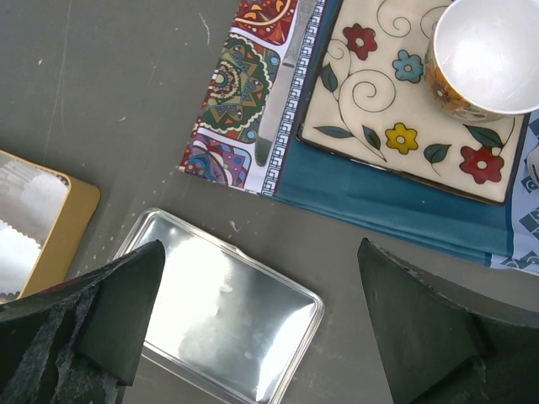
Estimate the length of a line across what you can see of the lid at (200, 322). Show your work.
Real size ≈ 12.8 cm
Opposite edges: (172, 374), (240, 250)
Size in pixels = √((240 − 172)² + (374 − 250)²) = 141 px
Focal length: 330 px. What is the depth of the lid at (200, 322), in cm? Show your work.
Depth = focal length × real size ÷ size in pixels = 330 × 12.8 ÷ 141 = 30.0 cm
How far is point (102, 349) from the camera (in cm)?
9.3
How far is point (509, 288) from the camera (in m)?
0.315
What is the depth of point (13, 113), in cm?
33.8
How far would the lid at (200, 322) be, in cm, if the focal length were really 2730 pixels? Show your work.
Depth = focal length × real size ÷ size in pixels = 2730 × 12.8 ÷ 141 = 247.8 cm
